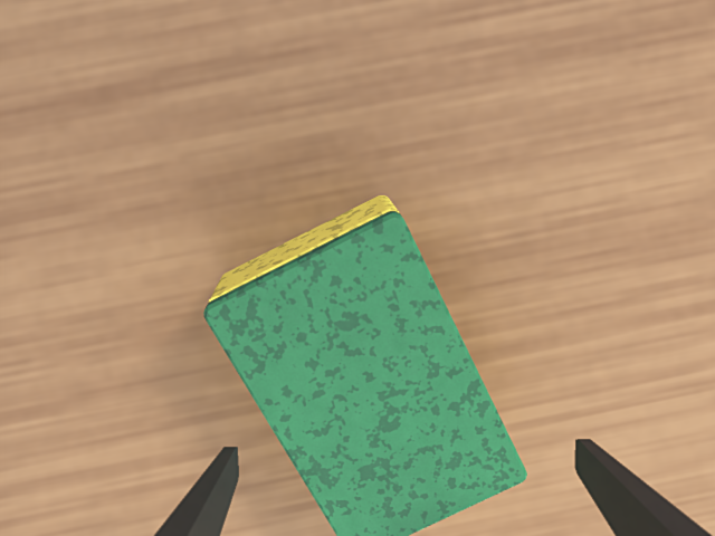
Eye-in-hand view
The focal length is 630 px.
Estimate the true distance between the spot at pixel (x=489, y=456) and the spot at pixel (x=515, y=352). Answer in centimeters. 4.4 cm
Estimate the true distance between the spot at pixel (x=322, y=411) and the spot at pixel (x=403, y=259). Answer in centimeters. 5.0 cm
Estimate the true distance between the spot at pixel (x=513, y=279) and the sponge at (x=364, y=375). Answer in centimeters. 6.6 cm
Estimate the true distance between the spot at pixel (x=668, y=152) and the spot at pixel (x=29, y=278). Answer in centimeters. 21.0 cm
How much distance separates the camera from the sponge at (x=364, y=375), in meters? 0.181 m
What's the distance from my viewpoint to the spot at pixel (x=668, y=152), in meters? 0.206 m
